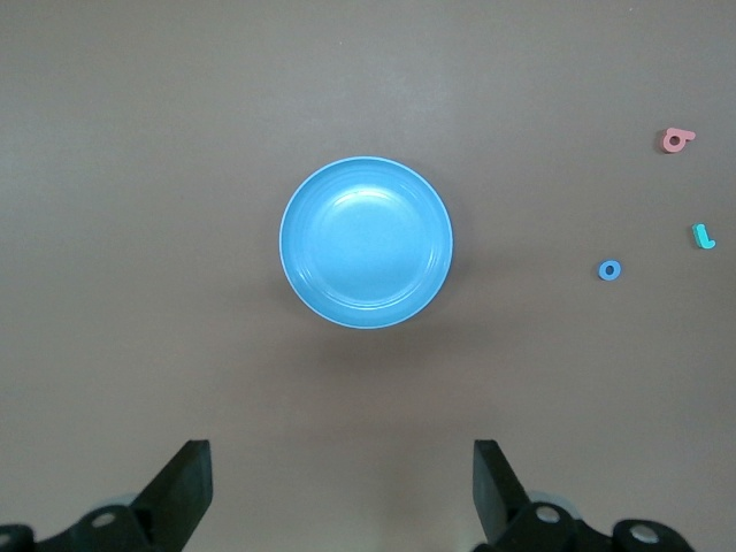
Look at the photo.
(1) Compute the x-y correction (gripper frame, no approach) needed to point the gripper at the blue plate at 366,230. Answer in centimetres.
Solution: right by 0.3 and up by 8.9
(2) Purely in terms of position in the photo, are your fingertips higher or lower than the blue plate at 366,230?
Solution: lower
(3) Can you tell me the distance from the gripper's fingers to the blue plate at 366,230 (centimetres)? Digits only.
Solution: 37.6
